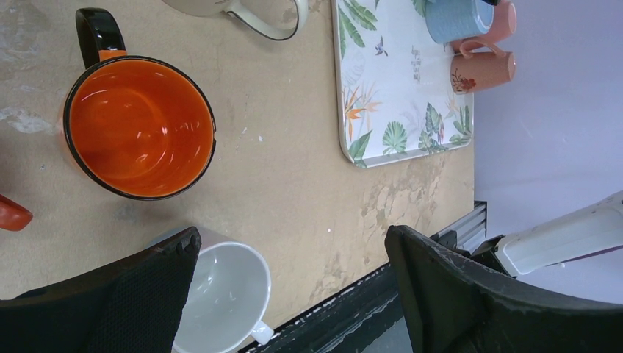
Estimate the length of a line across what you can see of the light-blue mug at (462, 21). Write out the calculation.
Real size ≈ 11.1 cm
Opposite edges: (426, 21), (492, 21)
Apparent size = 492 - 426 = 66 px
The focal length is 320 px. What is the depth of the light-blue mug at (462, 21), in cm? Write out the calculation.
Depth = focal length · real size / apparent size = 320 · 11.1 / 66 = 53.8 cm
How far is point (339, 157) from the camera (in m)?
0.443
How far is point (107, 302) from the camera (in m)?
0.083
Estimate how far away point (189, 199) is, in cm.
30.2
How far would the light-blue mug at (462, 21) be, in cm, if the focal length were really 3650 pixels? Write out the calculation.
Depth = focal length · real size / apparent size = 3650 · 11.1 / 66 = 613.9 cm
